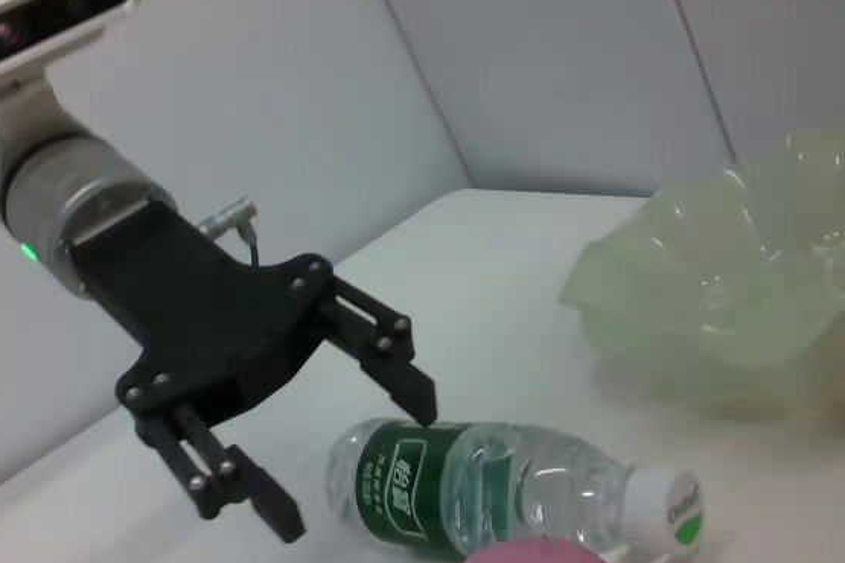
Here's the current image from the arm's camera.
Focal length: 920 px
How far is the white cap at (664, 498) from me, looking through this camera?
Approx. 33.7 centimetres.

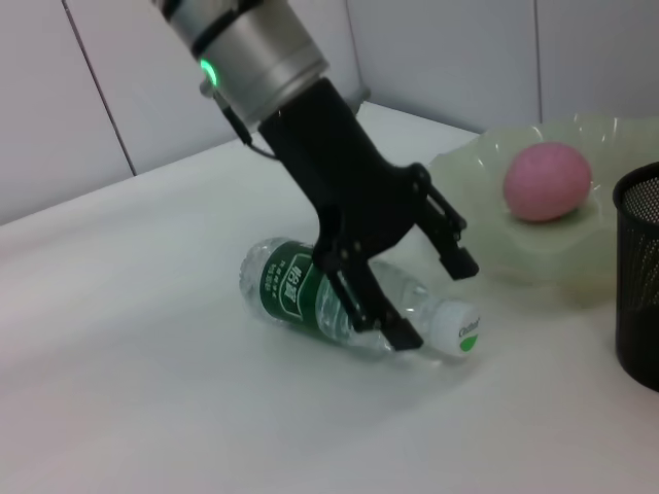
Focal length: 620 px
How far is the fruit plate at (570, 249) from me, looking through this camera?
Approx. 38.1 centimetres.

